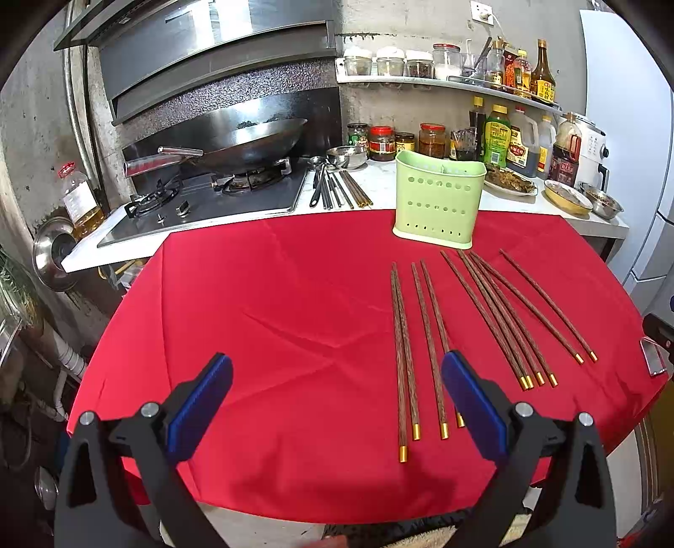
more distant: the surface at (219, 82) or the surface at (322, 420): The surface at (219, 82).
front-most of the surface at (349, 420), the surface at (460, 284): The surface at (349, 420).
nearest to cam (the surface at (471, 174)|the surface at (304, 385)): The surface at (304, 385).
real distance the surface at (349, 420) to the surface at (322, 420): 0.026 m.
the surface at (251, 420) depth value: 0.226 m.
